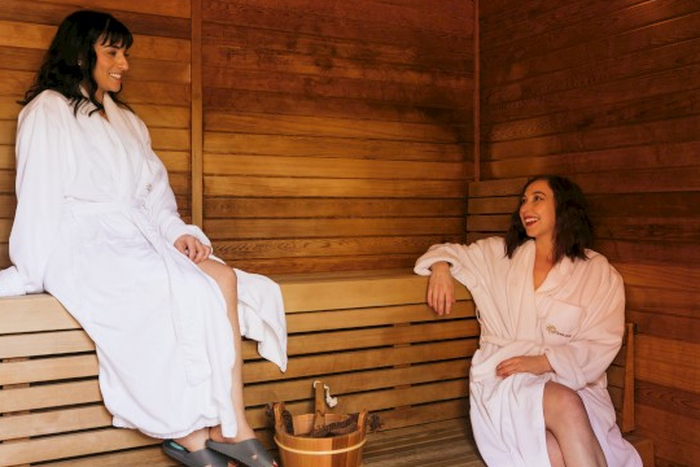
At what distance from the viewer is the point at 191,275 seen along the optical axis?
7.82 ft

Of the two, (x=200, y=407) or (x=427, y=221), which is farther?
(x=427, y=221)

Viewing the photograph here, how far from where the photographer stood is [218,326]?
238 cm

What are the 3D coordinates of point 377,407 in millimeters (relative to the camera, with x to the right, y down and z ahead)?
(102, 638, 2871)

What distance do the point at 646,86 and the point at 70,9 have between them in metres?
2.17

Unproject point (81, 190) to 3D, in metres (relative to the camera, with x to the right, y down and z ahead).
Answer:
(-0.86, -0.14, 2.49)

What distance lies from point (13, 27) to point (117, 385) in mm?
1424

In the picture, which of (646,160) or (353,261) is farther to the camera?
(353,261)

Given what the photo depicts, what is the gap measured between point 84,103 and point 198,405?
109 cm

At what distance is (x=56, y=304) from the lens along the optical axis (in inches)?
91.1

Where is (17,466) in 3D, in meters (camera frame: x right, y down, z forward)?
(-0.97, 0.68, 2.27)

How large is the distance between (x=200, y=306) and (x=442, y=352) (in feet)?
3.49

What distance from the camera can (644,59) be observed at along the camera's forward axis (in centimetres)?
293

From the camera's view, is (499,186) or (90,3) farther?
(499,186)

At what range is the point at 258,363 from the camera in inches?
103

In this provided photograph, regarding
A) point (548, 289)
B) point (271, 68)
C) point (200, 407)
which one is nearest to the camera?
point (200, 407)

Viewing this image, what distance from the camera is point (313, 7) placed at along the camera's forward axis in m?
3.44

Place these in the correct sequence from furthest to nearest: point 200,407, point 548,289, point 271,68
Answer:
point 271,68 > point 548,289 > point 200,407

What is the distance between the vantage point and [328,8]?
11.4 feet

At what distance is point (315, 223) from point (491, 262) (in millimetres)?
853

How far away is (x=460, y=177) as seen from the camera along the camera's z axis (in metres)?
3.85

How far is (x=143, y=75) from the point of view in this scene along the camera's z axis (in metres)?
3.08

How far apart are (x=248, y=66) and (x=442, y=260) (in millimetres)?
1160
